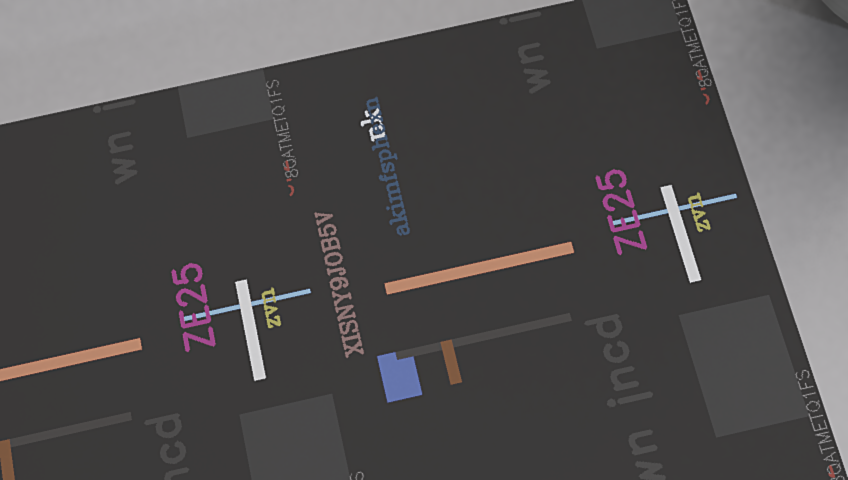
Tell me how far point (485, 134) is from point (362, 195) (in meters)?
0.03

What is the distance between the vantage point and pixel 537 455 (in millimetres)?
348

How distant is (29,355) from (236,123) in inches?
2.62

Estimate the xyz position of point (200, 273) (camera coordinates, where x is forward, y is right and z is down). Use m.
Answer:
(0.367, -0.047, 0.007)

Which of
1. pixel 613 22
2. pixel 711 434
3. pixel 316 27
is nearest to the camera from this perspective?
pixel 711 434

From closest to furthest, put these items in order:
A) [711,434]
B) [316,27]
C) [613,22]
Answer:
[711,434]
[613,22]
[316,27]

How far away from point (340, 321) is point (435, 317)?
2.0 centimetres

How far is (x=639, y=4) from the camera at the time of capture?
389mm

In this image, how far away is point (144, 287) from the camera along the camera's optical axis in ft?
1.20

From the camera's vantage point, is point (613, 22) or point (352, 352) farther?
point (613, 22)

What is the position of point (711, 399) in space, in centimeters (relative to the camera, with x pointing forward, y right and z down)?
(35.1, 5.7, 3.2)

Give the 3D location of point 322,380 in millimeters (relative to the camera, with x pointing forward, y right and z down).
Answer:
(356, -21, 28)

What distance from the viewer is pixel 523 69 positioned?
0.38m

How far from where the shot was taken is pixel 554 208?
0.37 m

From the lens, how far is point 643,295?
14.19 inches

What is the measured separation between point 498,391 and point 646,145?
6.4cm

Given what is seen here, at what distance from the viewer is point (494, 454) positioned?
0.35 meters

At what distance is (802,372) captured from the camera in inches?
13.86

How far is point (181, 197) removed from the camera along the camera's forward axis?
375 millimetres

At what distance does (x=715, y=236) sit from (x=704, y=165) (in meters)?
0.02

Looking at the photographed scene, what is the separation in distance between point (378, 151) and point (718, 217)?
2.89 inches

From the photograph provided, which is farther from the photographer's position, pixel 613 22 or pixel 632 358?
pixel 613 22
